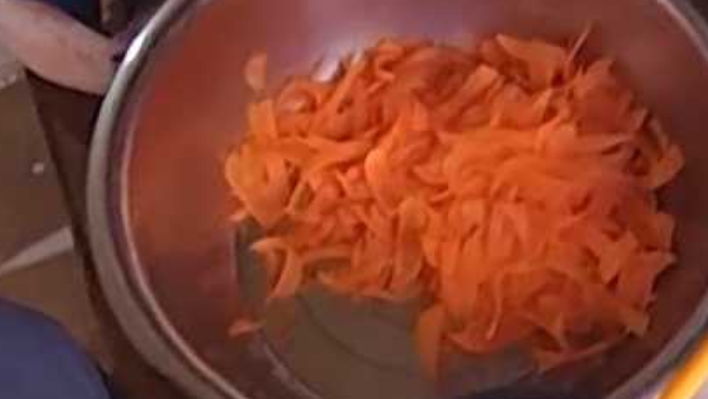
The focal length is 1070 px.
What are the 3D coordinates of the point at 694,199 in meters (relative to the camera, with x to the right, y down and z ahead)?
(0.308, 0.000, 0.943)

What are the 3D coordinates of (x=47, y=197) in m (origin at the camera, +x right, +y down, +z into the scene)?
(-0.508, -0.005, 1.844)

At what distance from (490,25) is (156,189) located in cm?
39.3

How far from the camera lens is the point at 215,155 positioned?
1170 mm

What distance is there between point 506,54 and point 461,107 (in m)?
0.071

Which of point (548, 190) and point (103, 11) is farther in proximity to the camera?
point (103, 11)

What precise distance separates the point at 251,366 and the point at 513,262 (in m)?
0.244

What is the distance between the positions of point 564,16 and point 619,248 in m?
0.242

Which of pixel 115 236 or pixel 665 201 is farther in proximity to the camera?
pixel 665 201

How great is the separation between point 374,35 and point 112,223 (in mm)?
375

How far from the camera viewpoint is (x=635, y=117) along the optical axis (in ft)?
3.249

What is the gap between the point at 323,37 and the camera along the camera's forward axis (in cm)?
113.3

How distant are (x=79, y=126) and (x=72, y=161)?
3.8 centimetres

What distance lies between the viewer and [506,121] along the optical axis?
39.38 inches

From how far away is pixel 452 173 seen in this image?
0.980 m

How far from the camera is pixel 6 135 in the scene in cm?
193.4

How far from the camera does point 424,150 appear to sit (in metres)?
1.006

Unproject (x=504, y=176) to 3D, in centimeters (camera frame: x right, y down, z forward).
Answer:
(13.6, -2.1, 95.4)

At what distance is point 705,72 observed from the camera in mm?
955

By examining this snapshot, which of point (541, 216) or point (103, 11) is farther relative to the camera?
point (103, 11)

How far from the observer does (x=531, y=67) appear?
3.357 feet
